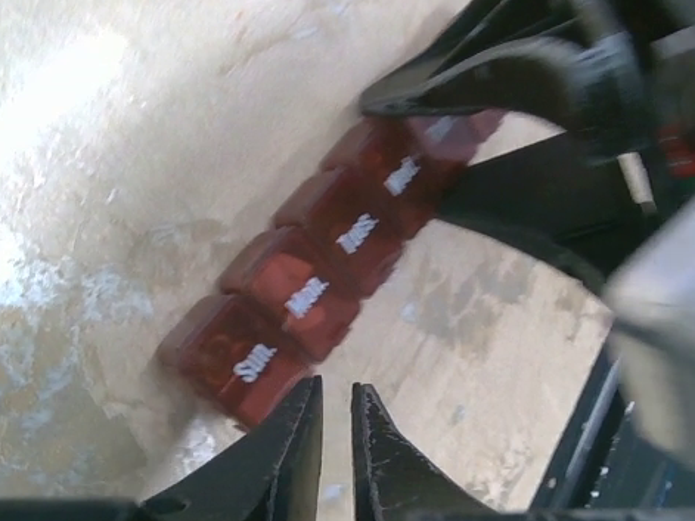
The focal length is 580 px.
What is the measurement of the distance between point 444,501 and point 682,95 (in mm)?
89

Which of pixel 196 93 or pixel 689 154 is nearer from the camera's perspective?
pixel 689 154

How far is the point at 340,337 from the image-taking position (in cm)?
18.7

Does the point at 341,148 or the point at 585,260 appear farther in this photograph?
the point at 341,148

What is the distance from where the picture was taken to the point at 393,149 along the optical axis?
0.20m

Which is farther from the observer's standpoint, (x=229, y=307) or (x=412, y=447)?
(x=229, y=307)

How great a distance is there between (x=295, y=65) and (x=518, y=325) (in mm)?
156

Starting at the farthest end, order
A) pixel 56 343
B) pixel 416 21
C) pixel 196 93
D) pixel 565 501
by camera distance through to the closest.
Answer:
pixel 565 501, pixel 416 21, pixel 196 93, pixel 56 343

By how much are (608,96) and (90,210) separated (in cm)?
13.7

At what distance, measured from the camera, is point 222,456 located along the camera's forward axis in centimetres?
9.3

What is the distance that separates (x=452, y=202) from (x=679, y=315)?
144mm

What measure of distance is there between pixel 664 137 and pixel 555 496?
0.23 m

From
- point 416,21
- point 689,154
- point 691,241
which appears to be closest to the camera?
point 691,241

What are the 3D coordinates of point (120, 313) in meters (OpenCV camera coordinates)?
(-0.066, 0.016, 0.170)

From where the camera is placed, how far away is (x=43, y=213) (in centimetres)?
16.0

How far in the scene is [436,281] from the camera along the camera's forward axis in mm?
243

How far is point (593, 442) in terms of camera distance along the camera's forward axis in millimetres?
311

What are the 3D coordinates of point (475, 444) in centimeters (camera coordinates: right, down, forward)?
(5.8, 8.3, 25.3)

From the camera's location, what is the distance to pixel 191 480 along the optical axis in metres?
0.08

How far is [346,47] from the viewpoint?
22.3 centimetres

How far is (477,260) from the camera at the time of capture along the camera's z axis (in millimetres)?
259

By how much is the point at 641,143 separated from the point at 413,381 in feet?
0.47

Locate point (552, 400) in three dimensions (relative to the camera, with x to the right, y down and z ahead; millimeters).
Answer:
(105, 72, 287)
